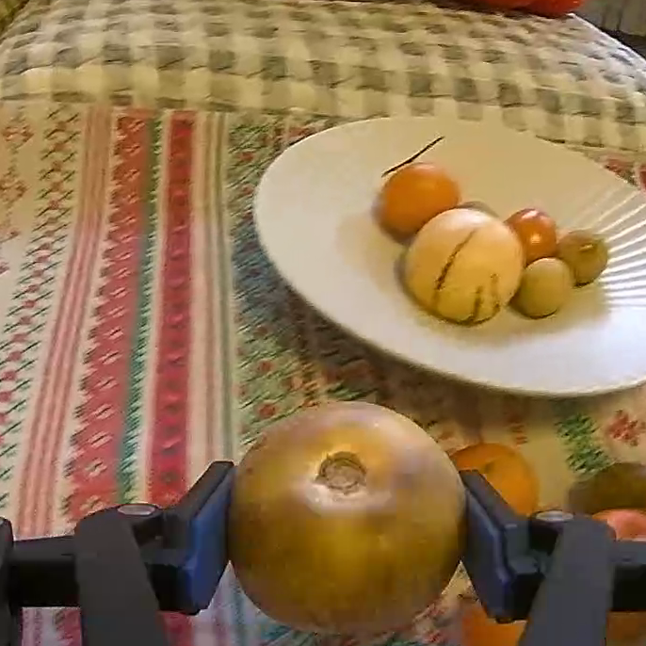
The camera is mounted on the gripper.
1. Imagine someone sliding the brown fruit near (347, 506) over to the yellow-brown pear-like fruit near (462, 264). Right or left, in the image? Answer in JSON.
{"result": "right"}
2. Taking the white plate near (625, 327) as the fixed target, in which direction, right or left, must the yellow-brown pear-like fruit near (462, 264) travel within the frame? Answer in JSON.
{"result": "right"}
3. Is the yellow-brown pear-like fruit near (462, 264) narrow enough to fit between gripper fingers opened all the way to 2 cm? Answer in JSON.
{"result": false}
